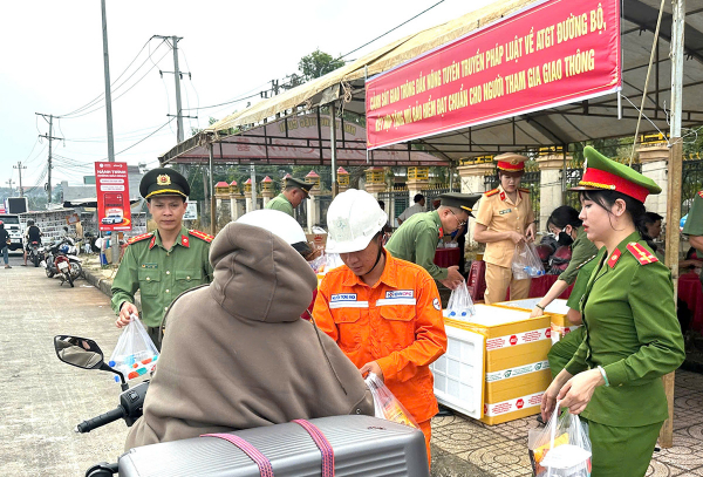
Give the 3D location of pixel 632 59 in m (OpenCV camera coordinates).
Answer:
(3.34, -2.14, 6.40)

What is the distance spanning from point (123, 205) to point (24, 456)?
11560 mm

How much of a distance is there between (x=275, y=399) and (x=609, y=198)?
1.42 m

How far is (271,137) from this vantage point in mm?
11031

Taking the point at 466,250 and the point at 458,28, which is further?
the point at 466,250

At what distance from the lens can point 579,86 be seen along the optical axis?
10.6 feet

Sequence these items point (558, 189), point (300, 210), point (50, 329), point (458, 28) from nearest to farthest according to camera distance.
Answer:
point (458, 28), point (50, 329), point (558, 189), point (300, 210)

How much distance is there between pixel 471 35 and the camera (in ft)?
13.5

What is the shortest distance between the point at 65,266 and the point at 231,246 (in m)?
14.8

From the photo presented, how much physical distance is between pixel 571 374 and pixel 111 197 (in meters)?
14.3

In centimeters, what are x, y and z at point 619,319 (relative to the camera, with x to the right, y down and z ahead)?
(94, 28, 189)

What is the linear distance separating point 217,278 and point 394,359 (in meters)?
1.02

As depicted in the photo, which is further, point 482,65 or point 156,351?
point 482,65

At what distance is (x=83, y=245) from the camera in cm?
2741

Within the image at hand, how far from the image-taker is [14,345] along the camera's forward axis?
7340 millimetres

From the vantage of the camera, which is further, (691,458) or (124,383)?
(691,458)

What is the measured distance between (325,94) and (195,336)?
5.61m

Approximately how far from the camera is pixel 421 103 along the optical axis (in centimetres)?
483

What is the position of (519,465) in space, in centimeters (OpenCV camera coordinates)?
(104, 140, 332)

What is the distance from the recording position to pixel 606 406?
1932 millimetres

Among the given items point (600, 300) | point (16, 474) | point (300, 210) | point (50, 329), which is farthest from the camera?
point (300, 210)

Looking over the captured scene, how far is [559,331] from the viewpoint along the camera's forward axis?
4.04 metres

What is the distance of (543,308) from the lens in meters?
4.14
